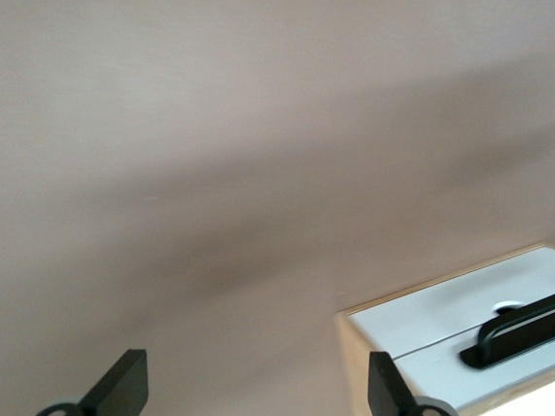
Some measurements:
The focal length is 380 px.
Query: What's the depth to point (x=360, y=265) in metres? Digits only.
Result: 0.479
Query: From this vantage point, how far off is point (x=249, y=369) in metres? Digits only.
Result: 0.462
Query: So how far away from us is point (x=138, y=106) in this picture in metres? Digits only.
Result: 0.367
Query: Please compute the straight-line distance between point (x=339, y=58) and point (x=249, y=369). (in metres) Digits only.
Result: 0.381
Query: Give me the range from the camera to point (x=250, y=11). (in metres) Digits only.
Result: 0.378
